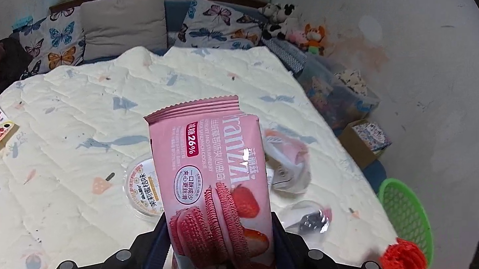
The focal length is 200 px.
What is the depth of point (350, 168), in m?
0.305
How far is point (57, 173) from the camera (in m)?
0.205
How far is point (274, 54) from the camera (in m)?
1.307
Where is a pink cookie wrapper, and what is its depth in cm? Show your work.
Position in the image: (208, 152)
Edges: (164, 210), (268, 195)
Span in the image = sqrt((268 - 164)^2 + (210 - 195)^2) = 105 px
True span ≈ 5.3 cm
Depth = focal length * true span / span in the image = 200 * 5.3 / 105 = 10.1 cm
